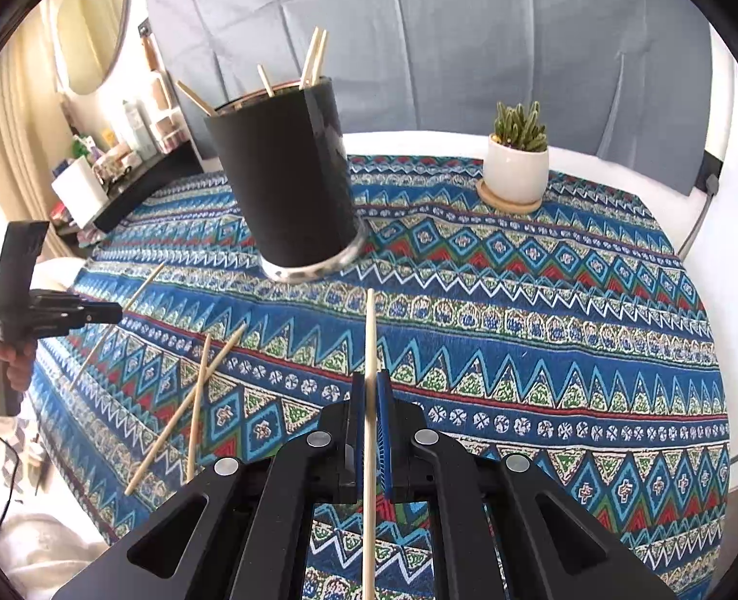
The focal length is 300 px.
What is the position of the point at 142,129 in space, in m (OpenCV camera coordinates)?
(-0.654, -0.504, 0.569)

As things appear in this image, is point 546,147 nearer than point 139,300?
Yes

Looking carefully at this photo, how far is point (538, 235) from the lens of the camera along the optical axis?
0.27m

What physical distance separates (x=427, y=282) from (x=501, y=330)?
0.242ft

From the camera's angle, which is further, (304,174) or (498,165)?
(498,165)

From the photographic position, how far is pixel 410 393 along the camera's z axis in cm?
18.6

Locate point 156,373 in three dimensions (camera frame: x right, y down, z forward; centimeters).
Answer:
(-19.8, 6.8, 22.0)

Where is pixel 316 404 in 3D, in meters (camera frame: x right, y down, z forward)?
(-0.035, 0.070, 0.189)

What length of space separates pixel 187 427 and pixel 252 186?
0.19m

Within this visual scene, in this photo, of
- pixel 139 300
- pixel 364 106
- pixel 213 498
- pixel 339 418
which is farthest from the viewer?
pixel 364 106

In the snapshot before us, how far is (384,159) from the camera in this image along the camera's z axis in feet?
1.37

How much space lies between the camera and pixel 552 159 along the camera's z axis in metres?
0.41

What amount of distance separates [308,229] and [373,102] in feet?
1.21

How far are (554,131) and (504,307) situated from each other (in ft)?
1.29

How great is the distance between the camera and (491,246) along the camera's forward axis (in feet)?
0.86

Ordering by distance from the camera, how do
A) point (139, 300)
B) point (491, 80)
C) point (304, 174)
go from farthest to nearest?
point (491, 80) → point (139, 300) → point (304, 174)

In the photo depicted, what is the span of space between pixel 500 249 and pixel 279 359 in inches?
8.63

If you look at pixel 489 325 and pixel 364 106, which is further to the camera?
pixel 364 106

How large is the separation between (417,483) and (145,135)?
998 mm

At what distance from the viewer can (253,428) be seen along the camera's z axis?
18.1 centimetres

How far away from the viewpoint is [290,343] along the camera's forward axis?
225mm

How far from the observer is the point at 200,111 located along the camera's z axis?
535 millimetres

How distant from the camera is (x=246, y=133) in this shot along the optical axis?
0.551 feet
